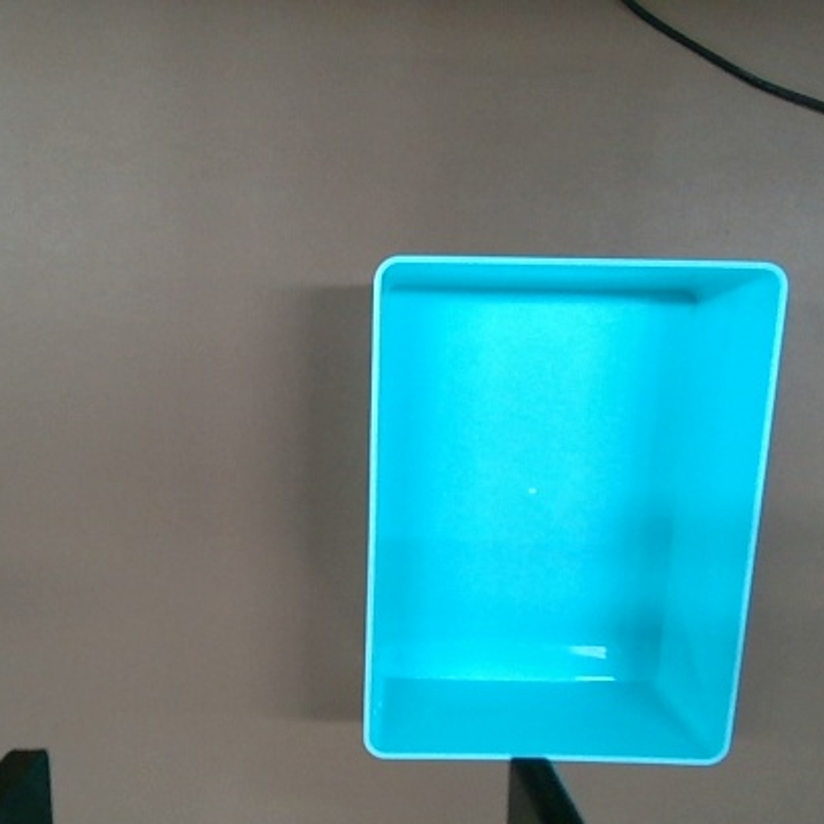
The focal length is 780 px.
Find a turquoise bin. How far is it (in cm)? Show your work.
Position in the image: (572, 408)
Endpoints: (371, 504), (759, 514)
Span in the image = sqrt((759 - 371)^2 + (514 - 504)^2) = 388 px
True span: about 25.7 cm
Depth = focal length * true span / span in the image = 780 * 25.7 / 388 = 51.7 cm
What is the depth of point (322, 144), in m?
0.534
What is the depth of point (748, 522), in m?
0.483
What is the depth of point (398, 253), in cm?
54.7
